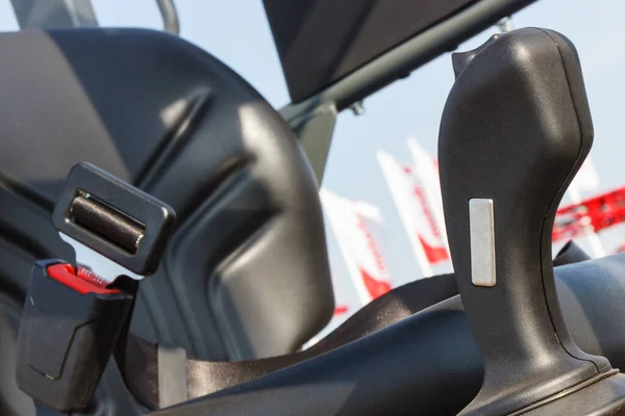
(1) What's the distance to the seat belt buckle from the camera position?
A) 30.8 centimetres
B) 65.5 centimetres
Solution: B
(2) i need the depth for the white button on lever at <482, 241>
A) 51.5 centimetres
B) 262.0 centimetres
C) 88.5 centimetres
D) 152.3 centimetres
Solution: A
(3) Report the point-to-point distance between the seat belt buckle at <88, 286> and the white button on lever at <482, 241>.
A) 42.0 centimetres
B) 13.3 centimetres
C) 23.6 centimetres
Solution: C
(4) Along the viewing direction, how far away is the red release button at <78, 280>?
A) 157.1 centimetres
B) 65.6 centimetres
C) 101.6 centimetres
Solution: B
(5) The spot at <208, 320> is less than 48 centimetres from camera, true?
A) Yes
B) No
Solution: B
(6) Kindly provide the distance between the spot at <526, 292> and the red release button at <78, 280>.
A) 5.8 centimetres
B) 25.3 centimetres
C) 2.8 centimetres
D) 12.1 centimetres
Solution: B
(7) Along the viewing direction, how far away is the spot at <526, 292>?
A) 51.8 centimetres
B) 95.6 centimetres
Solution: A
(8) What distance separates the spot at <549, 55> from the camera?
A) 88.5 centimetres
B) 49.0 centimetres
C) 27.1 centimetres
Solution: B
